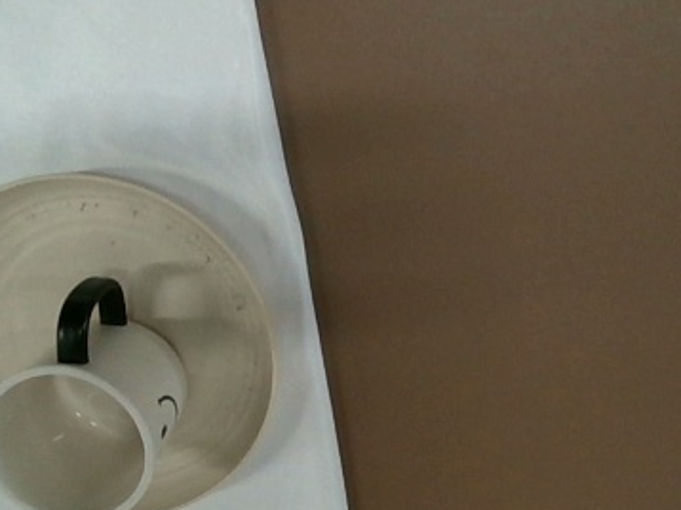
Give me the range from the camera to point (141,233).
17.9 in
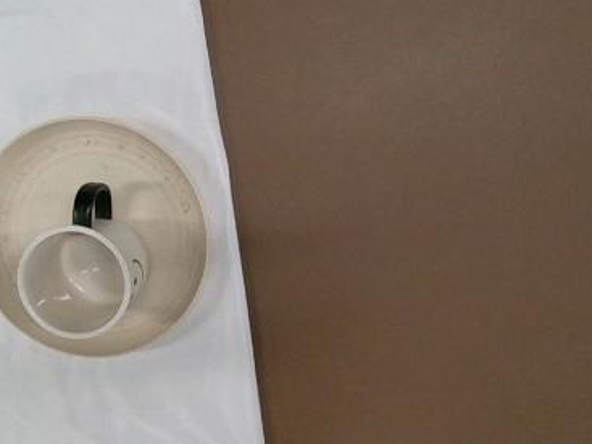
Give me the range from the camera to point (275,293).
23.9 in
